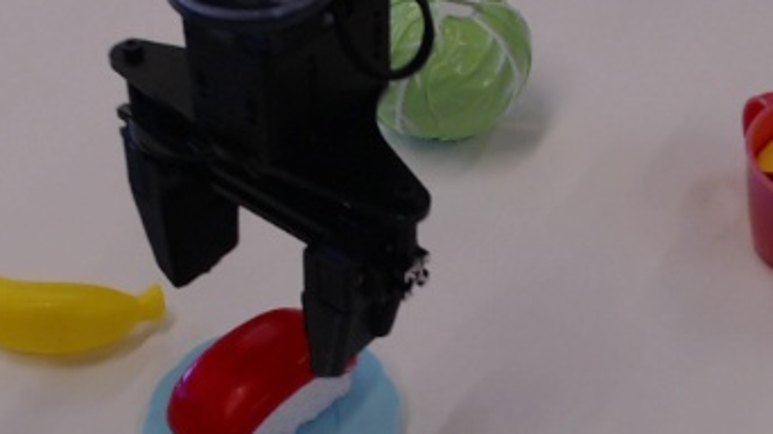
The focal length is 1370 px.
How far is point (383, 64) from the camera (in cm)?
35.3
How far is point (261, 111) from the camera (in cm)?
32.3
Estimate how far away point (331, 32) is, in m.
0.327
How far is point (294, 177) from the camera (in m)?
0.332
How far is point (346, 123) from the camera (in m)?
0.345
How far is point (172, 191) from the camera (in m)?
0.373
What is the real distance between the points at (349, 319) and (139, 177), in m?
0.073
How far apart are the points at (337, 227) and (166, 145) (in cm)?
5.9
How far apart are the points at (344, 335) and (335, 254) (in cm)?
2.8
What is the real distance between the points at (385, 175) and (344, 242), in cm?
1.9
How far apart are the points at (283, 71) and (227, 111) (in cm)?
2.1
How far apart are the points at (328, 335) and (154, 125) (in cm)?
7.3
